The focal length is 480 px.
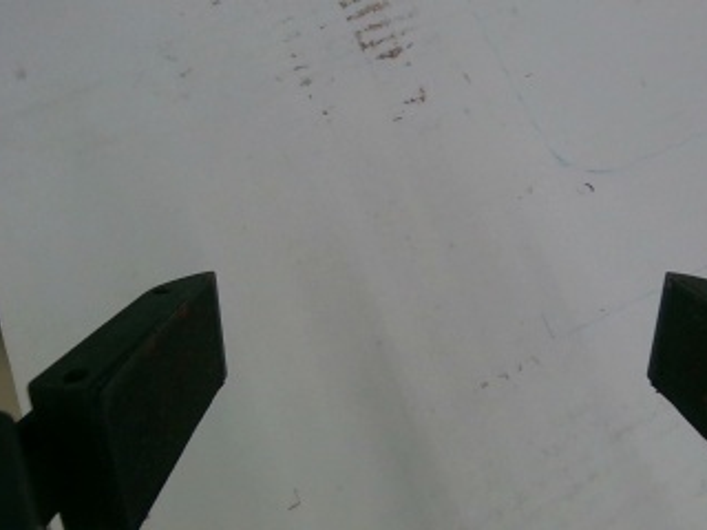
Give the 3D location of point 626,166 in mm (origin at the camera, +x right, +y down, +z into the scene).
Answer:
(162, -58, 273)

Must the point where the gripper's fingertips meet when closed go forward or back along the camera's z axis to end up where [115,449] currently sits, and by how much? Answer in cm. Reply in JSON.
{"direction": "back", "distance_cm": 4.7}

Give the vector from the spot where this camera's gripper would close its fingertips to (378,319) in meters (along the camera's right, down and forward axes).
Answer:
(-0.004, 0.021, 0.134)

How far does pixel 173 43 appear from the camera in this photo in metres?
0.285

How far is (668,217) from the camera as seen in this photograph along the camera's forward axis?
0.868 ft

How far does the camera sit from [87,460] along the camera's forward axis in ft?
0.209

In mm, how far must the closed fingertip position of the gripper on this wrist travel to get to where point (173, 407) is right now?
59

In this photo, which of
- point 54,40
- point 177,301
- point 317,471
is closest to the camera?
point 177,301

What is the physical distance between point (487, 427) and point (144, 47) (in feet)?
0.922

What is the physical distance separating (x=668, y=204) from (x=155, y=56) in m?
0.309

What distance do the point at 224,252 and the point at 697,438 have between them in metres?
0.261

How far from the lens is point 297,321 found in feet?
0.801

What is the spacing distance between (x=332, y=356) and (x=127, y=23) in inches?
8.93

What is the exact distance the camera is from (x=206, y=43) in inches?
11.24

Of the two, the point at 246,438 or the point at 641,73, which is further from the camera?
the point at 641,73

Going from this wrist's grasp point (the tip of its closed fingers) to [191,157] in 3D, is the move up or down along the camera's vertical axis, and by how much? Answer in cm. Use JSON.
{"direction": "up", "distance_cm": 6.4}

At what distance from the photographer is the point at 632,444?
231 millimetres

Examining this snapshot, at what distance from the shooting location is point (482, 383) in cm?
23.8

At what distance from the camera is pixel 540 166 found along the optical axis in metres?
0.271

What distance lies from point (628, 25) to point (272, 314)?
29.1cm

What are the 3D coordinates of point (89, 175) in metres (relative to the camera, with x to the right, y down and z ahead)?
(-0.138, -0.047, 0.263)

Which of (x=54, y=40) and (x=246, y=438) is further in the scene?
(x=54, y=40)

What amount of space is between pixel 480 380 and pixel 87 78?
270mm

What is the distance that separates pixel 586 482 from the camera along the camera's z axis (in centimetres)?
22.6

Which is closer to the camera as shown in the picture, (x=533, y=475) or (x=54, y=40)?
(x=533, y=475)

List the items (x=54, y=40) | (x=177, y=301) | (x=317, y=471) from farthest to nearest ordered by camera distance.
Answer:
1. (x=54, y=40)
2. (x=317, y=471)
3. (x=177, y=301)

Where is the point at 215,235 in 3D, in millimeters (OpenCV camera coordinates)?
(-71, -15, 255)
